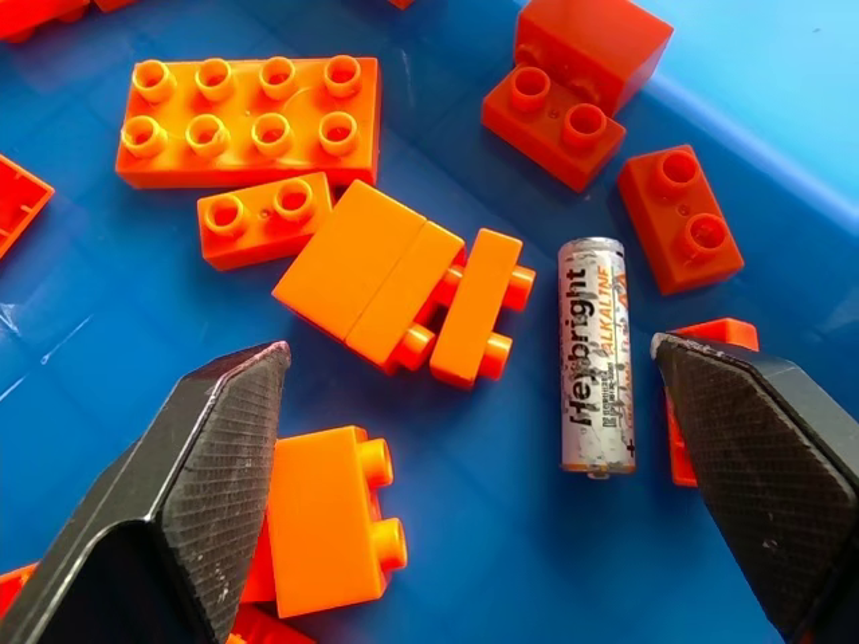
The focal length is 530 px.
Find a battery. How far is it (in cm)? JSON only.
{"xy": [597, 442], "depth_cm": 10.0}
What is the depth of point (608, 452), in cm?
10.0
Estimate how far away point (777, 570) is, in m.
0.067
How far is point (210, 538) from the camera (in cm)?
6.4
